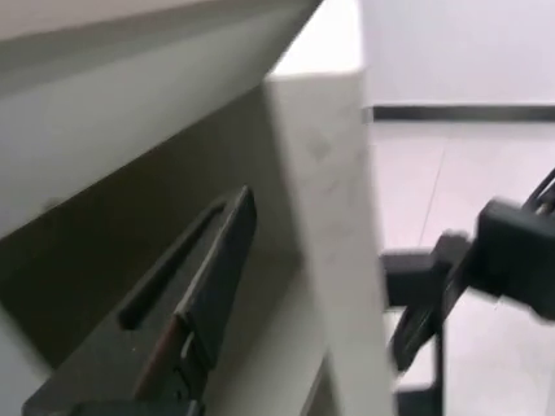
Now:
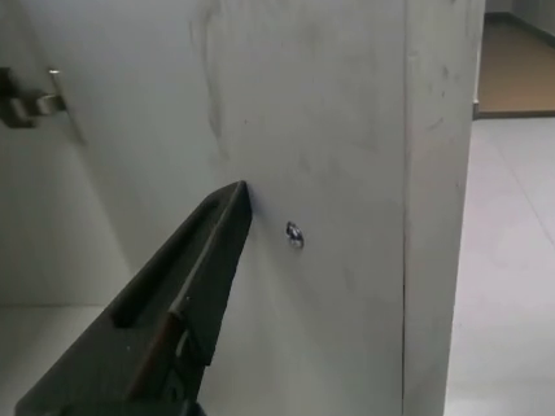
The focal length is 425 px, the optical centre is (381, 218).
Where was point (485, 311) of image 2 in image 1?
out of view
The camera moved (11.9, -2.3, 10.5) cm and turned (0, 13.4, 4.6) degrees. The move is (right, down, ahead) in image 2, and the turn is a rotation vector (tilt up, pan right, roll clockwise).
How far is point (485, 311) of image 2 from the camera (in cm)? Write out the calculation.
Match in image 1: out of view, so can't triangulate
Depth by eye ≈ 89.4 cm
